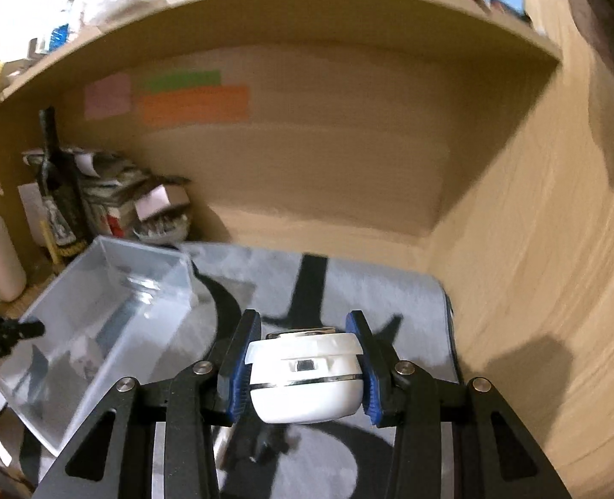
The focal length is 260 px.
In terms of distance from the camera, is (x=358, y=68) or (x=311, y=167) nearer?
(x=358, y=68)

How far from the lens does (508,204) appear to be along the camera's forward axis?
0.21 metres

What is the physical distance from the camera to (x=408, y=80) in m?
0.30

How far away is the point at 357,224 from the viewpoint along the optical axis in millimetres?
442

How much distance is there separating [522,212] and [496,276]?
0.238 feet

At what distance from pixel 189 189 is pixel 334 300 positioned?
32.0cm

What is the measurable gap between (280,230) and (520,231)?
1.222 feet

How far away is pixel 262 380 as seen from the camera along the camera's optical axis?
76mm

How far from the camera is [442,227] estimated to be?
0.38 metres

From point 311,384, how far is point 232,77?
41.4 cm

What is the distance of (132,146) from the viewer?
0.40m

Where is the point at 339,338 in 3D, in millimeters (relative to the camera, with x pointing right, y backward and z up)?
(12, -92, -32)

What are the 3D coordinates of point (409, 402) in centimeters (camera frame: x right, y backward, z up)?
(2.9, -6.1, -4.3)

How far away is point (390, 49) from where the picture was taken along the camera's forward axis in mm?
277

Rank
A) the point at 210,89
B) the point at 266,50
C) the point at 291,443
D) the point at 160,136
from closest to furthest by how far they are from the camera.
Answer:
the point at 291,443 → the point at 266,50 → the point at 210,89 → the point at 160,136

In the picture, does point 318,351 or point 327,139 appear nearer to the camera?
point 318,351

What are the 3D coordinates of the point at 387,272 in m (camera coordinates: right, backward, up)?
(0.119, -0.376, -0.034)

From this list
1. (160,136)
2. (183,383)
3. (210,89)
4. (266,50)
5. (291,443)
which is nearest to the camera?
(183,383)

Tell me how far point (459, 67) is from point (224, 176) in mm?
417

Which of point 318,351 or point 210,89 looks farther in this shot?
point 210,89

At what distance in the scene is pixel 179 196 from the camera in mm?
414

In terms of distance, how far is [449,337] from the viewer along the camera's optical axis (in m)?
0.28

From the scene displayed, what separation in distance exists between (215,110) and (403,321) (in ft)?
1.37
